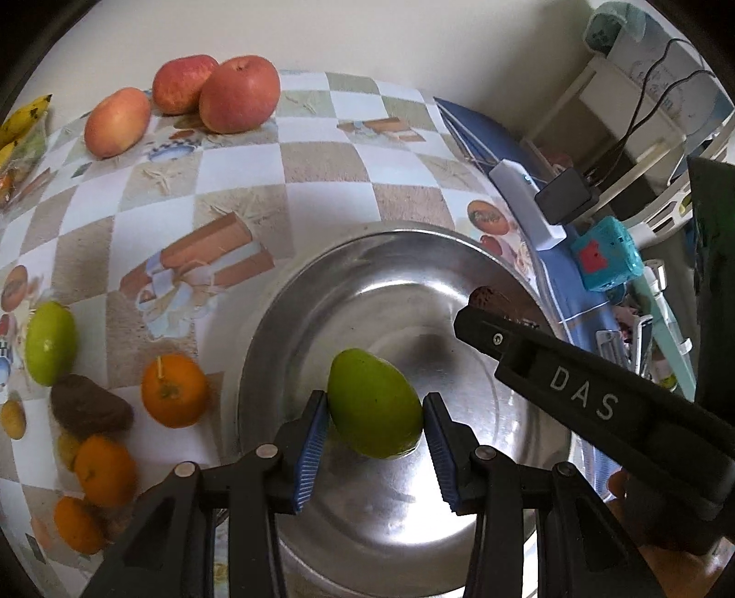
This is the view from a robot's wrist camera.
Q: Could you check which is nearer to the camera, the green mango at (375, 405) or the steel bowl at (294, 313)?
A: The green mango is in front.
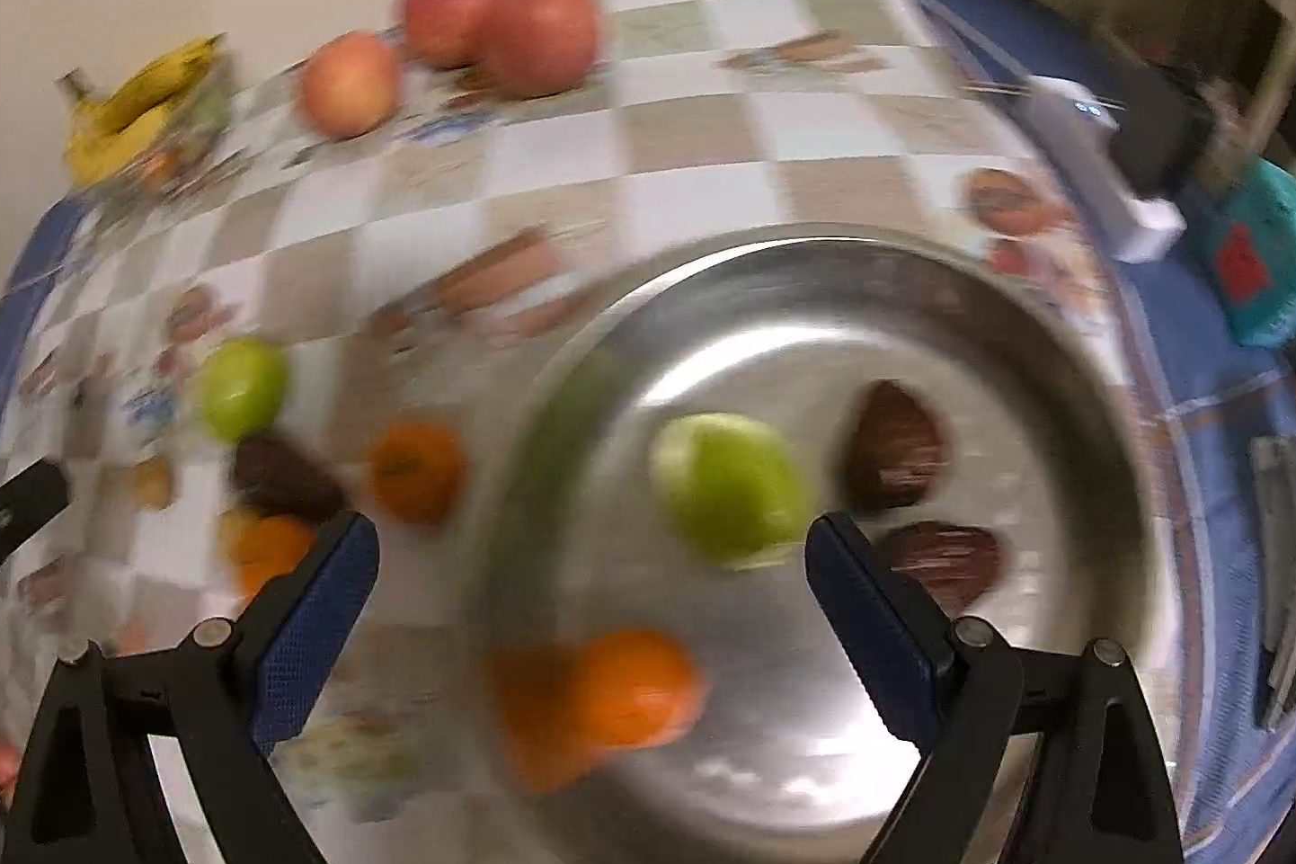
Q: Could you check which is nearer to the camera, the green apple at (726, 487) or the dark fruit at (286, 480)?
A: The green apple is in front.
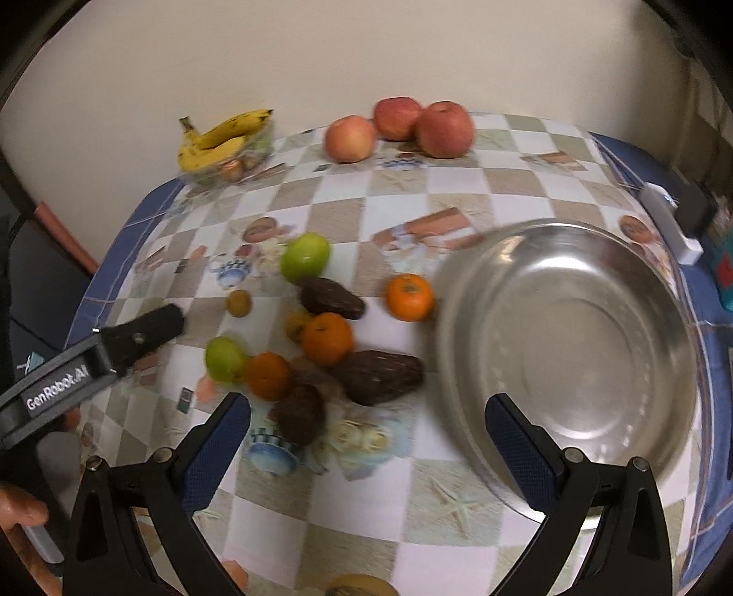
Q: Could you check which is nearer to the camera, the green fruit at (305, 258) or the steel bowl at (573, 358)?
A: The steel bowl is in front.
